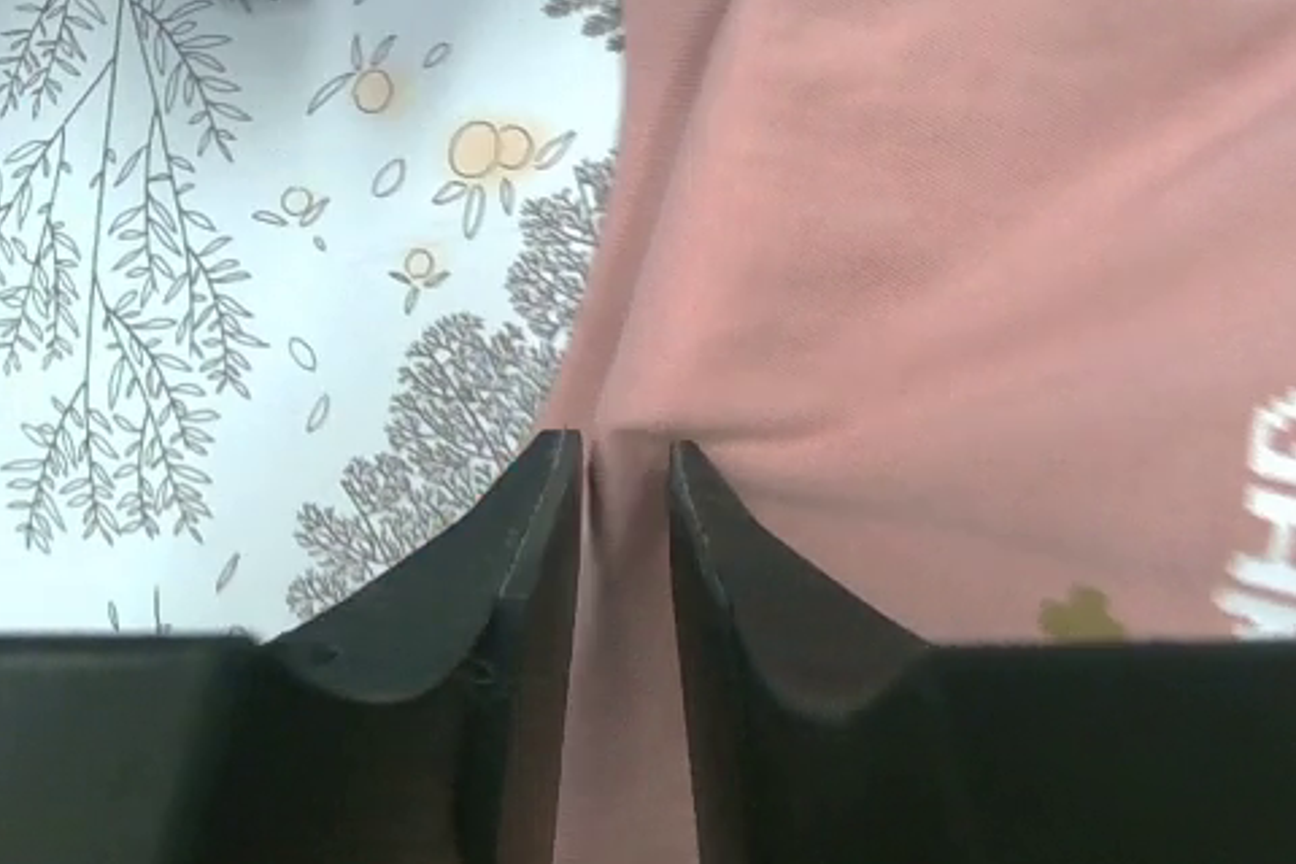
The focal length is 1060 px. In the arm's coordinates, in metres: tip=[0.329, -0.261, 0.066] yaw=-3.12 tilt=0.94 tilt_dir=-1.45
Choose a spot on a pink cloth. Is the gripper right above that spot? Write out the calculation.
Pink cloth: pixel (1059, 238)
Where the gripper would land: (621, 457)
Offset right in the picture ≈ 0.064 m
Offset up in the picture ≈ 0.032 m
Picture right, in the arm's axes = (cos(yaw), sin(yaw)) = (cos(-3.12), sin(-3.12)) = (-1.000, -0.022)
Picture up, in the arm's axes = (-sin(yaw), cos(yaw)) = (0.022, -1.000)
Move = offset right × picture right + offset up × picture up = 0.064 × (-1.000, -0.022) + 0.032 × (0.022, -1.000) = (-0.063, -0.033) m
New position = tip + move = (0.329, -0.261) + (-0.063, -0.033) = (0.266, -0.294) m
Distance to move = √((-0.063)² + (-0.033)²) = 0.071 m
Lined up (within 0.02 m)? 0.071 ≥ 0.02, so no
